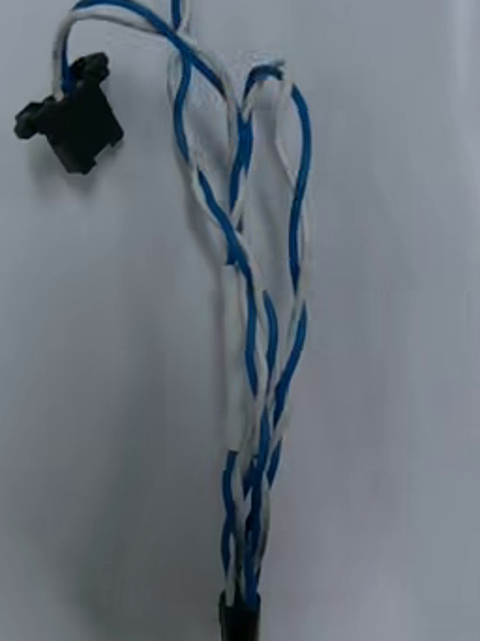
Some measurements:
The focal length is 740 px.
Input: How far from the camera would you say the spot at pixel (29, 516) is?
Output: Roughly 11 cm from the viewpoint.
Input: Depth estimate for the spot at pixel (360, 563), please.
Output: Approximately 11 cm.
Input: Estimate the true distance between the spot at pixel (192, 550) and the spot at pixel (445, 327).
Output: That's roughly 5 cm.
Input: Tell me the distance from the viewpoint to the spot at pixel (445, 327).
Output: I'd say 11 cm.
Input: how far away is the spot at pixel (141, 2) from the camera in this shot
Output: I'd estimate 10 cm.
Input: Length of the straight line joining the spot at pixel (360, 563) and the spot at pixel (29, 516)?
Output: 5 cm or so.
